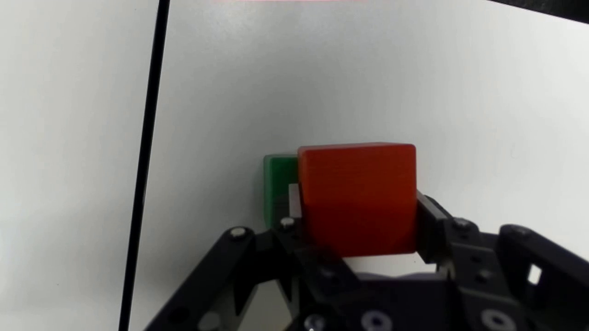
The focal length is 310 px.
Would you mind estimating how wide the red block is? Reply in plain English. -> I'd say 2.1 inches.
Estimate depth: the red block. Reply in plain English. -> Close to 5.7 inches.
